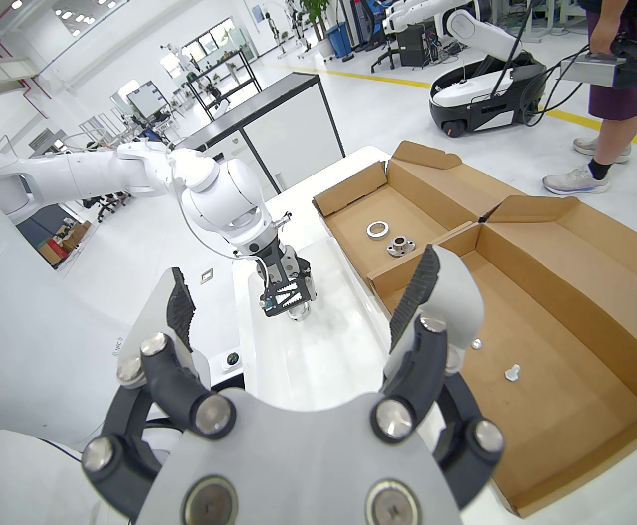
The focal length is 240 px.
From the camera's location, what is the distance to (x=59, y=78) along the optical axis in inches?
168.10

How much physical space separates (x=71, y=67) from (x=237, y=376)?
6.855m

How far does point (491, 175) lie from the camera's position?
1400 millimetres

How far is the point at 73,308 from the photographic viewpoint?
1.239 ft

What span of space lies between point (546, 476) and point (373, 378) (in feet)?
0.730

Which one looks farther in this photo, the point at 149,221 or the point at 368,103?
the point at 149,221

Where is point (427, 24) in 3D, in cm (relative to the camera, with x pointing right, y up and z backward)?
(140.0, 266.9, -258.0)

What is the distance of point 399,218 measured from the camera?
1.839 feet

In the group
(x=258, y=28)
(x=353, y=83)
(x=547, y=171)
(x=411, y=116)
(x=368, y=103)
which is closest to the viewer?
(x=547, y=171)

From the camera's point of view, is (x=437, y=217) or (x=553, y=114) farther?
(x=553, y=114)

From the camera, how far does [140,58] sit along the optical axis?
450.6cm

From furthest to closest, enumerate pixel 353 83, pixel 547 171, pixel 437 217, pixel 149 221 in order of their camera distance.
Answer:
pixel 353 83 → pixel 149 221 → pixel 547 171 → pixel 437 217

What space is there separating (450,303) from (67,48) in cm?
721.8

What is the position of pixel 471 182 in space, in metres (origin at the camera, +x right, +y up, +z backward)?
(0.444, 0.193, -0.630)

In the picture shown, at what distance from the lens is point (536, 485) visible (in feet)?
0.734

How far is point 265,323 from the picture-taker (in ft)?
1.718

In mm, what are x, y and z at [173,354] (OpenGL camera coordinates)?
(-42, -32, -76)

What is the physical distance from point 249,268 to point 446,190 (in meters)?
0.514

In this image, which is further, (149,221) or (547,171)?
(149,221)

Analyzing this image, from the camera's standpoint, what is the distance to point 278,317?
521 millimetres

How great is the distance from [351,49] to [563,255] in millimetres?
5523

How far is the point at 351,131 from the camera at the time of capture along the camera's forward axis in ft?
8.157

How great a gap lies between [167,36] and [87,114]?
228.7cm
